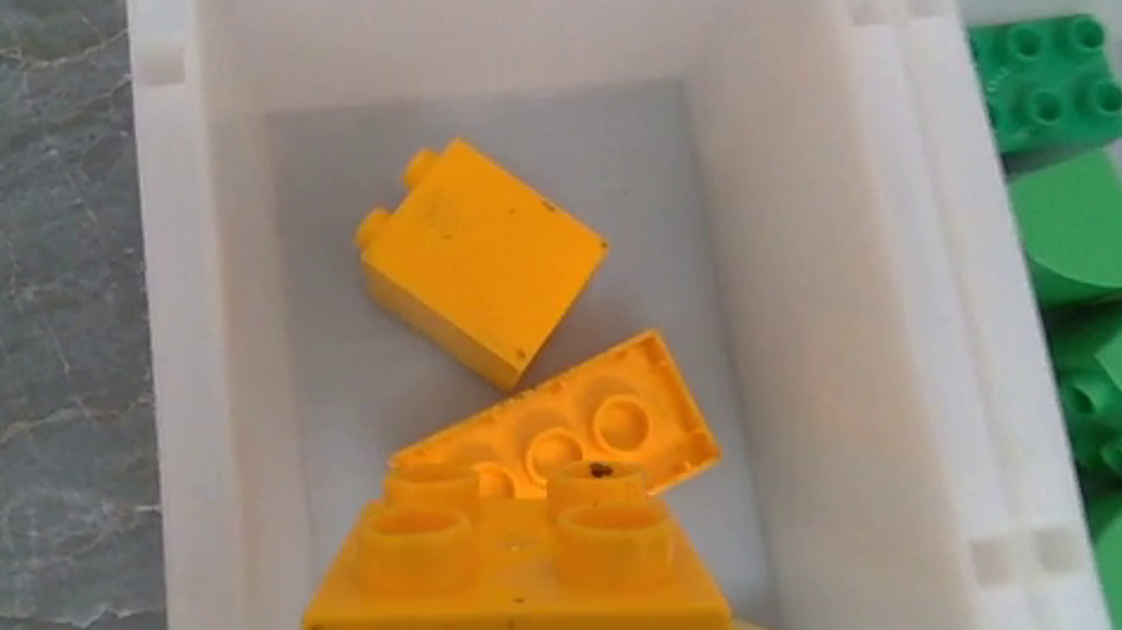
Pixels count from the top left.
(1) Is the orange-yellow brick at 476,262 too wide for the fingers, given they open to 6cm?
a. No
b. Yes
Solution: a.
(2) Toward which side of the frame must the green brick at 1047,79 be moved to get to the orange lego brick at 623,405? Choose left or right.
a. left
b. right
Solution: a.
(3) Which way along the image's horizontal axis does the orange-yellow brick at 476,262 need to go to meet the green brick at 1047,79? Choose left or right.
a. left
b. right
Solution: b.
